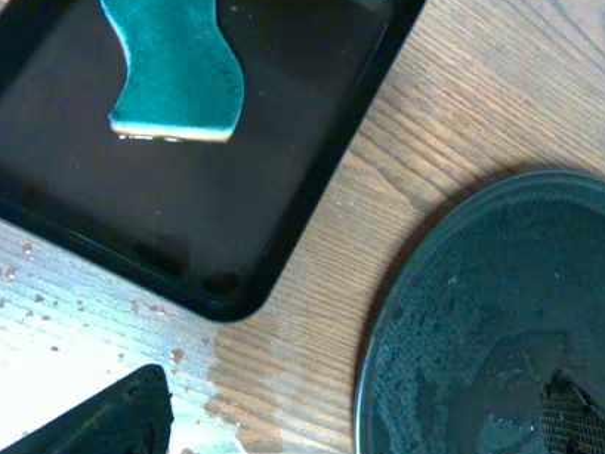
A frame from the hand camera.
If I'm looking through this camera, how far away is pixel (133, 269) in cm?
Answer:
Roughly 29.2 centimeters.
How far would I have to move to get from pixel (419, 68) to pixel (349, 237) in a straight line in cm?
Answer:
Roughly 14.1 centimeters.
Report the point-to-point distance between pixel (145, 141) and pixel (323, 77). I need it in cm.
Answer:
Roughly 12.4 centimeters.
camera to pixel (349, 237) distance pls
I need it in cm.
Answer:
Roughly 33.6 centimeters.
